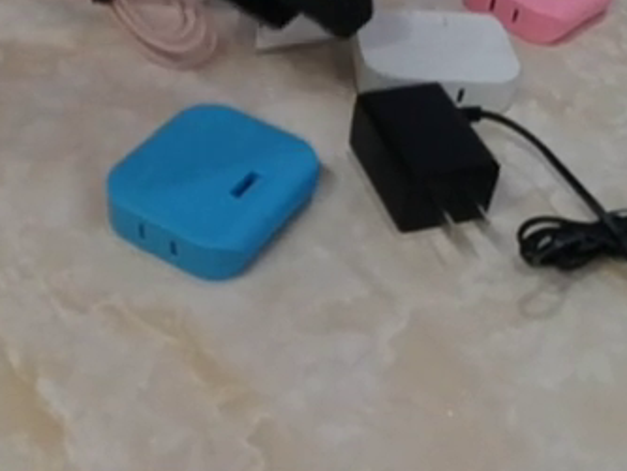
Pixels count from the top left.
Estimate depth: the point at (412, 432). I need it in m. 0.272
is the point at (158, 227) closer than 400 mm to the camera Yep.
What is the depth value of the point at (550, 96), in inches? 15.6
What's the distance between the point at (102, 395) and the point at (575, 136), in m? 0.217
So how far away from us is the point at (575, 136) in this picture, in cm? 37.9
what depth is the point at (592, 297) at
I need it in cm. 31.6
